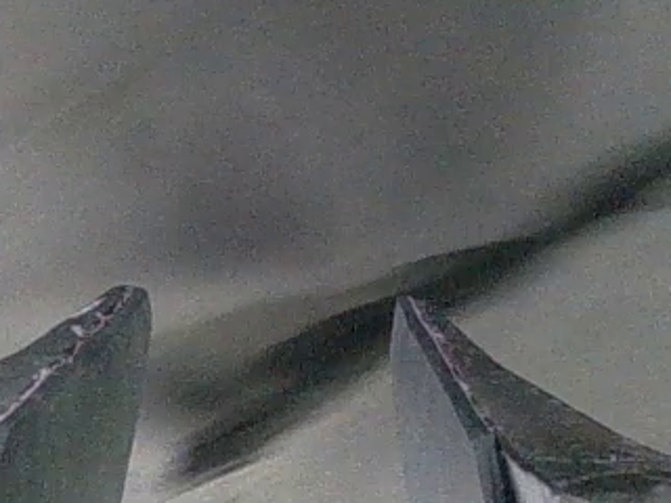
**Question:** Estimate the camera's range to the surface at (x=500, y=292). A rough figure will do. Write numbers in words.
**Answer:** Nineteen centimetres

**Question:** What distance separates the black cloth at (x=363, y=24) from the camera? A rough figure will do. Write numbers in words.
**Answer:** Fourteen centimetres

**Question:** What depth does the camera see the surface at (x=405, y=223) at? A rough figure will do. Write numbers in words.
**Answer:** Seventeen centimetres

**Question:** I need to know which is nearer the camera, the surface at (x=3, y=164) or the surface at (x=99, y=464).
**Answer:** The surface at (x=99, y=464)

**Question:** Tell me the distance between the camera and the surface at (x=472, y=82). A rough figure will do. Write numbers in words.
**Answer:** Fifteen centimetres

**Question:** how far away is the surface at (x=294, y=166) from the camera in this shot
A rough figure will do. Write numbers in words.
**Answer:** Sixteen centimetres

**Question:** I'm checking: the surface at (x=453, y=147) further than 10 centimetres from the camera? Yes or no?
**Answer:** Yes

